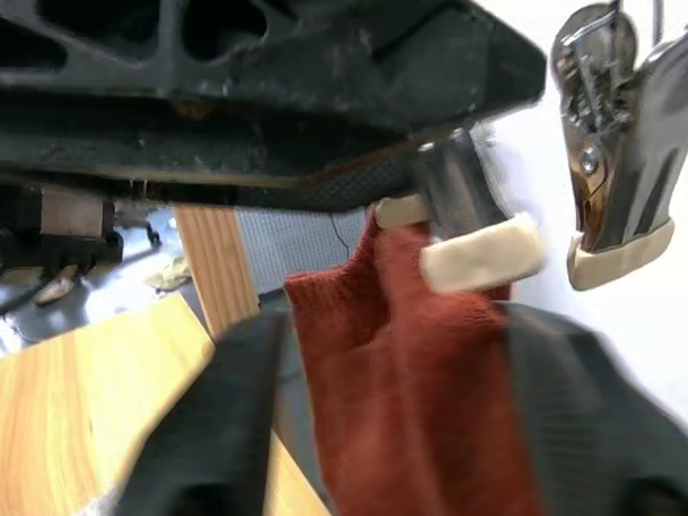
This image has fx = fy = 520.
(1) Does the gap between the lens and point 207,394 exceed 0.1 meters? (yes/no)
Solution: No
